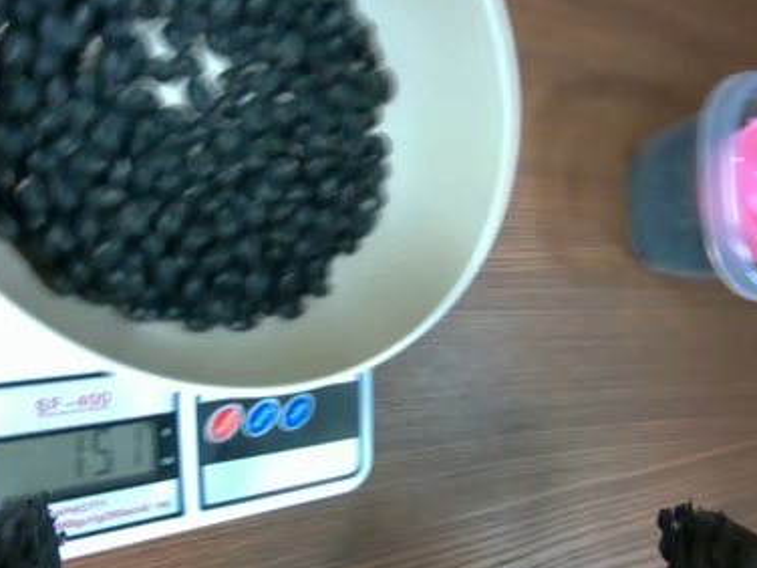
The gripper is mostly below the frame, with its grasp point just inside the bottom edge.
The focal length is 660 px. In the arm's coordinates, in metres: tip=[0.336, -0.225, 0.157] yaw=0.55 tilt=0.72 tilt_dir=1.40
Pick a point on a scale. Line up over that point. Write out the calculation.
Scale: at (162, 460)
Going straight down, the gripper lands at: (154, 430)
Gap right in the picture ≈ 0.003 m
Gap up in the picture ≈ -0.011 m
Picture right, in the arm's axes = (cos(yaw), sin(yaw)) = (cos(0.55), sin(0.55)) = (0.853, 0.523)
Picture up, in the arm's axes = (-sin(yaw), cos(yaw)) = (-0.523, 0.853)
Move = gap right × picture right + gap up × picture up = 0.003 × (0.853, 0.523) + (-0.011) × (-0.523, 0.853) = (0.008, -0.008) m
Target = tip + move = (0.336, -0.225) + (0.008, -0.008) = (0.344, -0.233) m
Length of the move = √(0.008² + (-0.008)²) = 0.011 m
Lined up before the move (within 0.02 m)? 0.011 < 0.02, so yes
